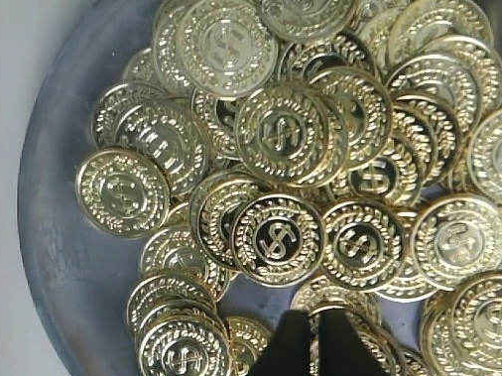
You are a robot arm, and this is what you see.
The plate at (x=73, y=279) would linger in the frame longest under a pan in which direction, left or right?
left
If you ran np.flipud on the photo, which side would the plate at (x=73, y=279) appear on, left or right?
left
